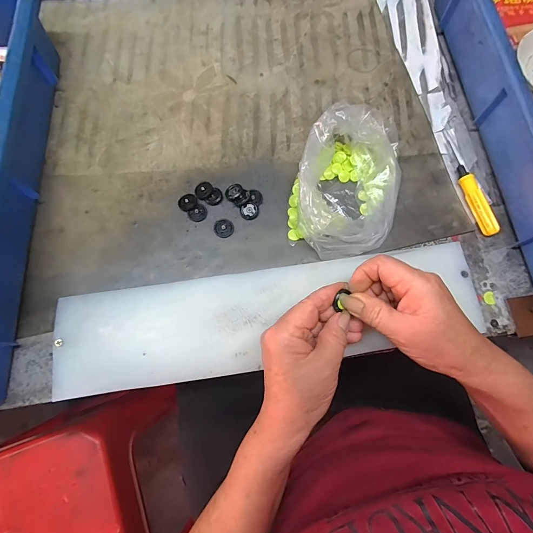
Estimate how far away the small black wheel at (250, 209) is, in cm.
33.9
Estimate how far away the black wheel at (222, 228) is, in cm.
33.3
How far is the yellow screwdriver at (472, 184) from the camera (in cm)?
35.0
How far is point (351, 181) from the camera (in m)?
0.293
